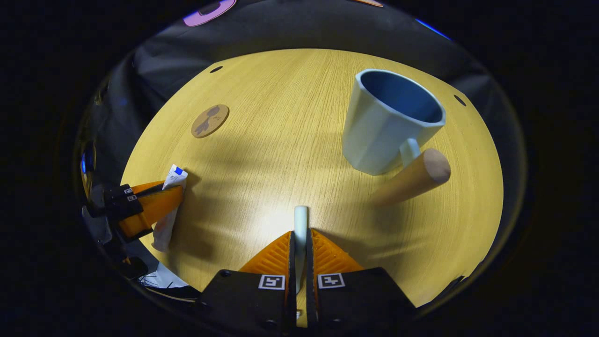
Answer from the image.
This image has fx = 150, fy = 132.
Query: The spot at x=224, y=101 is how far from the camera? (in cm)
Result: about 24.3 cm
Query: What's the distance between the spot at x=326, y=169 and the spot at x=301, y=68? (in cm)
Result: about 28.8 cm
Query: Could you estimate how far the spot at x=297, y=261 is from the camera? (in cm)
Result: about 11.9 cm
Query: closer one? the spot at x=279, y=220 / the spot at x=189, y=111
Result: the spot at x=279, y=220
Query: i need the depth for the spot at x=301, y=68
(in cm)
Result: about 26.7 cm
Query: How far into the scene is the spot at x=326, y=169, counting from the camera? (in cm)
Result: about 16.9 cm
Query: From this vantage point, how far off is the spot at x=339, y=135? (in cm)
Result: about 18.5 cm
